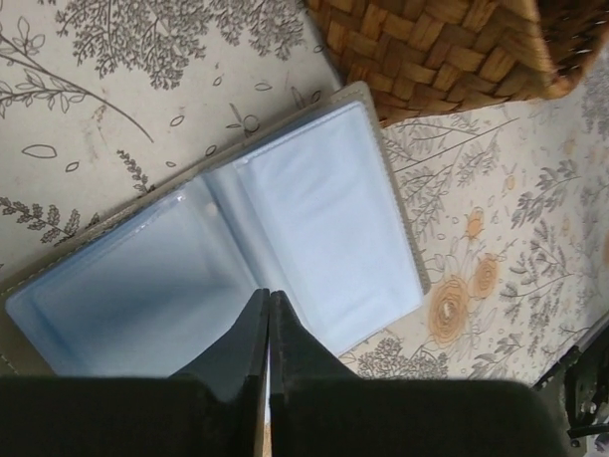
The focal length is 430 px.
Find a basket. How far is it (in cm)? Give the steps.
Position in the image: (446, 55)
Edges: (333, 62), (592, 62)
Size in pixels = 592 - 333 = 259 px
Physical size ~ 9.2 cm
Distance from the camera = focal length * physical size / size in pixels = 430 * 9.2 / 259 = 15.3 cm
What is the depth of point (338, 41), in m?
0.170
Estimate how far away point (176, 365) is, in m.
0.141
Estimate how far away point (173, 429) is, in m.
0.031
